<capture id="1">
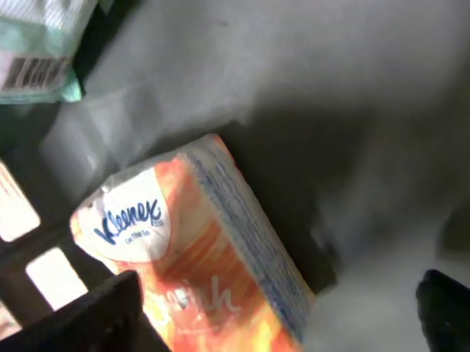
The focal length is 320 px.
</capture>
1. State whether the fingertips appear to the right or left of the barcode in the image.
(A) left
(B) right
B
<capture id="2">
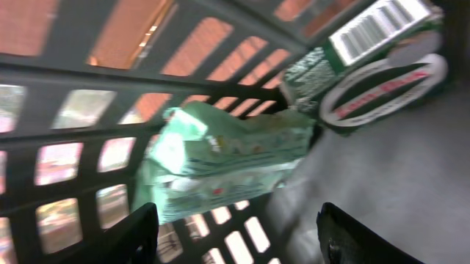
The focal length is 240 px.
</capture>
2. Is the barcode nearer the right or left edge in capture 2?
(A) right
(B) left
A
